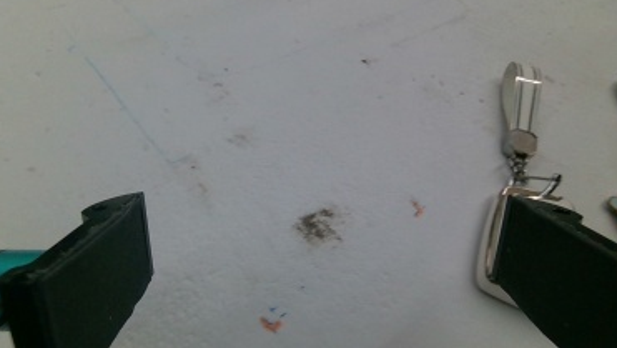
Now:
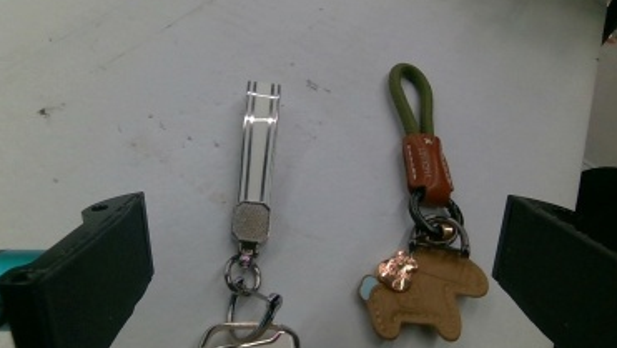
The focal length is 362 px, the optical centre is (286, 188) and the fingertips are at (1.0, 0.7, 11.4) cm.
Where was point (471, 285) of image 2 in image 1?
out of view
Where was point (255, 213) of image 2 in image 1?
[525, 137]
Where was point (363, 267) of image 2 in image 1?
[608, 192]
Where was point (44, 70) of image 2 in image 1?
[360, 40]
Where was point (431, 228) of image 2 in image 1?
out of view
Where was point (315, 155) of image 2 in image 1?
[558, 120]
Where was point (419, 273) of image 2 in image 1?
out of view
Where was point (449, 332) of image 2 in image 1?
out of view
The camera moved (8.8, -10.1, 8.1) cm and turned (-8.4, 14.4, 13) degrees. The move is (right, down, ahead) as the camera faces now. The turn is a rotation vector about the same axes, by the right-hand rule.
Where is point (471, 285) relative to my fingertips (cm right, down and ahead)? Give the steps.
Match in image 1: out of view, so can't triangulate
Depth ≈ 15.5 cm
Right of the camera = (x - centre x) · depth / focal length = (471 - 286) · 15.5 / 362 = 7.9 cm
Down from the camera = (y - centre y) · depth / focal length = (285 - 188) · 15.5 / 362 = 4.2 cm
Offset = (right, down, depth) - fingertips = (7.9, 4.2, 15.5) - (1.0, 0.7, 11.4) = (6.9, 3.5, 4.1) cm
Would the fingertips close on that exact spot? no
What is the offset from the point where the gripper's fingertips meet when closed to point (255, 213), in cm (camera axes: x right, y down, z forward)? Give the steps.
Match in image 1: (525, 137)
Lens distortion: small
With the camera's turn undone = (525, 137) rotated by (8.4, -14.4, -13) degrees = (397, 51)
Parallax in y = 51 - 213 = -162 px
Pixels from centre = 51 - 188 = -137 px
Depth = (focal length · move down - pixels from centre · move ahead) / parallax = (362 · (-10.1) - (-137) · 8.1) / (-162) = (-3656.2 - (-1109.7)) / (-162) = -2546.5 / (-162) = 15.7 cm
Right of the camera = (x - centre x) · depth / focal length = (255 - 286) · 15.7 / 362 = -1.3 cm
Down from the camera = (y - centre y) · depth / focal length = (213 - 188) · 15.7 / 362 = 1.1 cm
Offset = (right, down, depth) - fingertips = (-1.3, 1.1, 15.7) - (1.0, 0.7, 11.4) = (-2.3, 0.4, 4.3) cm
Would the fingertips close on that exact spot? no
